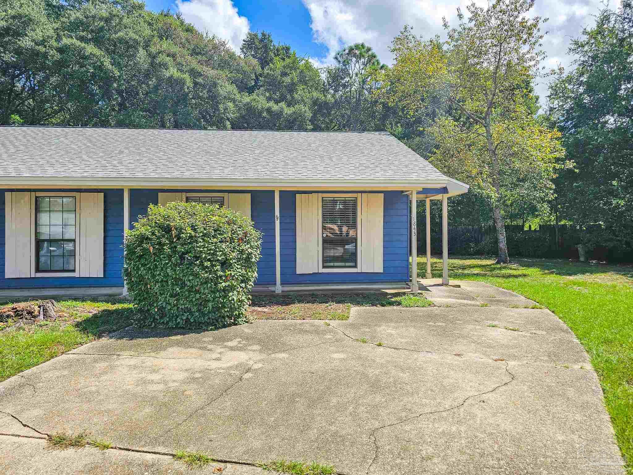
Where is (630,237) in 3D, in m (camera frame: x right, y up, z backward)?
(11.84, 0.01, -15.97)

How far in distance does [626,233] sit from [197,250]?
16714 mm

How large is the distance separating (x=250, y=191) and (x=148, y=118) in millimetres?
16761

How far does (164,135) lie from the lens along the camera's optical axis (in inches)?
461

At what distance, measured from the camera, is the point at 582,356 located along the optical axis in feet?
15.7

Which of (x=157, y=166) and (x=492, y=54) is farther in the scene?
(x=492, y=54)

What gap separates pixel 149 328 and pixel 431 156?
13794mm

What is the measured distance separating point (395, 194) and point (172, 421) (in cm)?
781

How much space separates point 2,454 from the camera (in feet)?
8.89

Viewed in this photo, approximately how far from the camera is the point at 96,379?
405cm

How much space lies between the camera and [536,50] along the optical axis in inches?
611

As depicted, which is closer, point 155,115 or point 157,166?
point 157,166

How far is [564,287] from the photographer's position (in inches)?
412

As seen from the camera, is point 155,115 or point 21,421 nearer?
point 21,421

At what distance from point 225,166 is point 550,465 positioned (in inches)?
315

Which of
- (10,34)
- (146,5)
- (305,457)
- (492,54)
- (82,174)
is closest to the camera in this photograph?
(305,457)

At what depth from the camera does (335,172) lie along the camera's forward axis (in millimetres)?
9055

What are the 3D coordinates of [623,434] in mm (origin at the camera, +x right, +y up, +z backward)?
(2152, -1380, -2969)

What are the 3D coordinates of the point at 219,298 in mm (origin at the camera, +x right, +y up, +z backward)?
(-1356, -857, -5941)

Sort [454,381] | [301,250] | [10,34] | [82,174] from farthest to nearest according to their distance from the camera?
[10,34] > [301,250] > [82,174] > [454,381]

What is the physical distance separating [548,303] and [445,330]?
130 inches

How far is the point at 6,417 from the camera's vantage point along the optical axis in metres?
3.21

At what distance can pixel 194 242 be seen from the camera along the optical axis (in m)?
5.91
